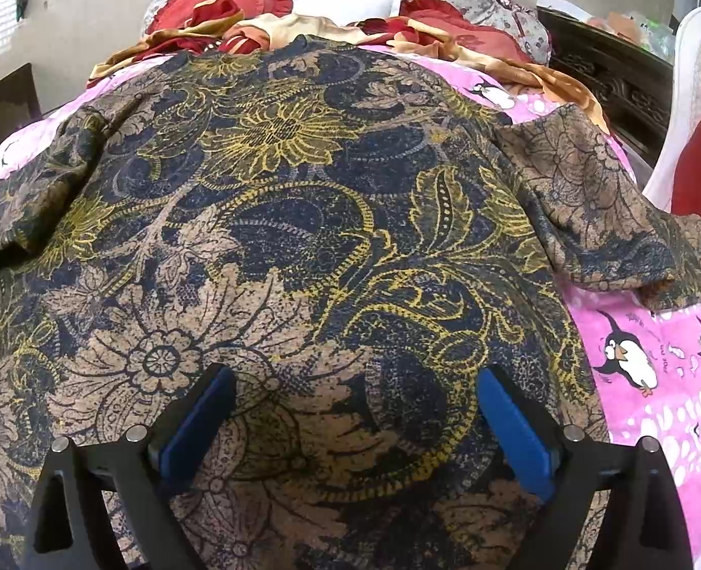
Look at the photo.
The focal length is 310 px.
distance camera to the point at <403, 263>: 0.135m
distance camera to the point at <375, 433>: 0.095m
distance camera to the point at <364, 158>: 0.168m
distance camera to the point at <587, 418>: 0.095m
distance camera to the point at <565, 296>: 0.146m
